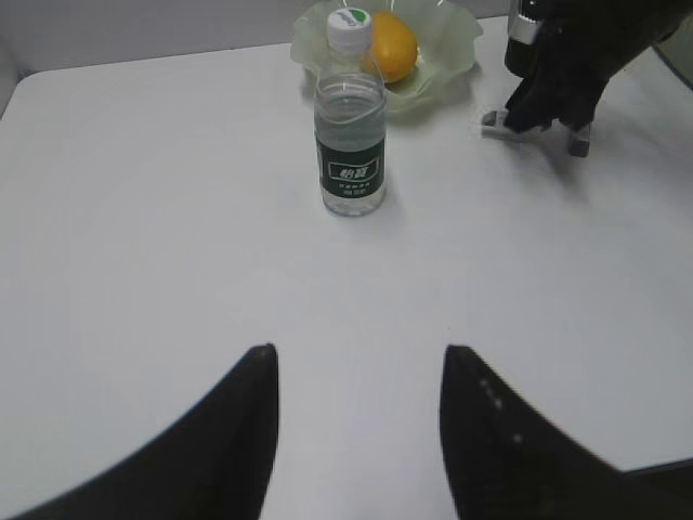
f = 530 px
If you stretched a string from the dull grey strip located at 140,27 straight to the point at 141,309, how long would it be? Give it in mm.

approx. 398 mm

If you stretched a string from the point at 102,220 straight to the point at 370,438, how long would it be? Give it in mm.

approx. 317 mm

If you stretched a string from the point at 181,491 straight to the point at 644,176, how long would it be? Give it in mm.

approx. 535 mm

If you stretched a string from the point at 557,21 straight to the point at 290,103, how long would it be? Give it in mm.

approx. 298 mm

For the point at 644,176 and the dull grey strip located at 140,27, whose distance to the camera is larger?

the dull grey strip located at 140,27

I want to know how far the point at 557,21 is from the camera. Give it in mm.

approx. 409 mm

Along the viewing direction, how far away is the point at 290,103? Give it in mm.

approx. 606 mm

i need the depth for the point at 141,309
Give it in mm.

approx. 424 mm

